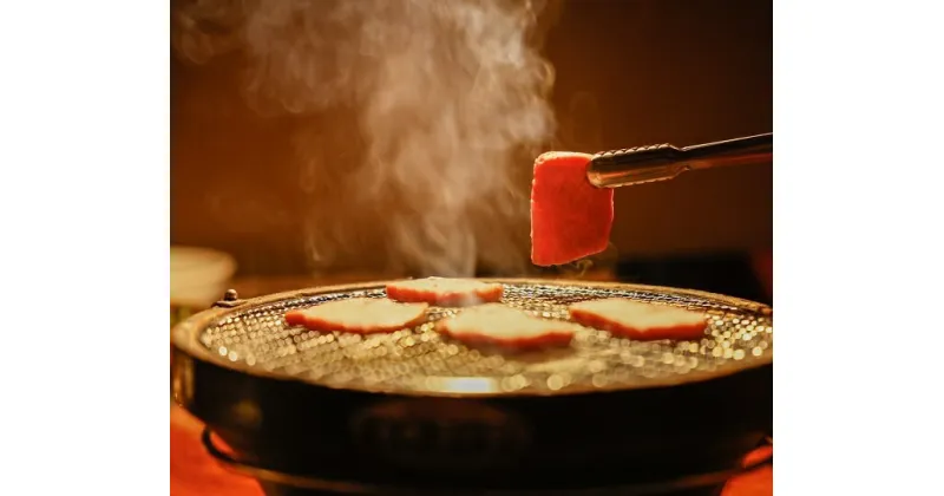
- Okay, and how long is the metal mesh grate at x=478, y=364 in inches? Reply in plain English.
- It's about 10.5 in long.
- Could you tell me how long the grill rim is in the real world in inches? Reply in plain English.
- Best guess, 11.4 in.
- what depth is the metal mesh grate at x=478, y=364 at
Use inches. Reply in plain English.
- Close to 23.7 in.
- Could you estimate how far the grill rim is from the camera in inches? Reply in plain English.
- It's roughly 26.0 in from the lens.
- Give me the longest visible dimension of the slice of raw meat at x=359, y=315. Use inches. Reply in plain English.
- Around 2.8 in long.
